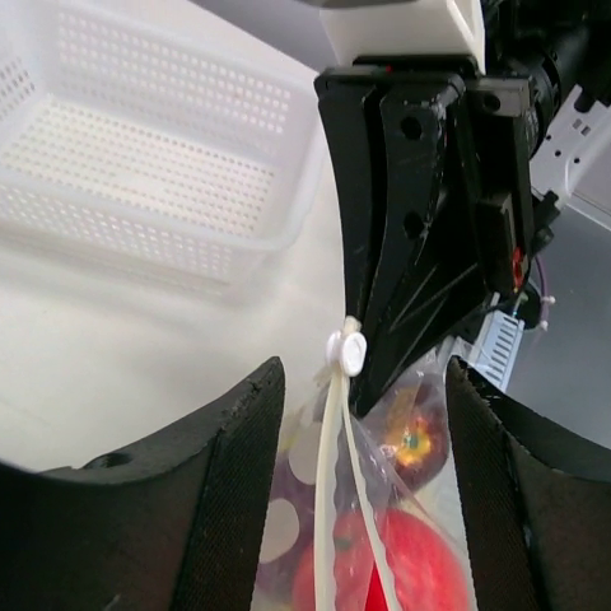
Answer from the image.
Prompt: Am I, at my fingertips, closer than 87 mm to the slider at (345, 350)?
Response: Yes.

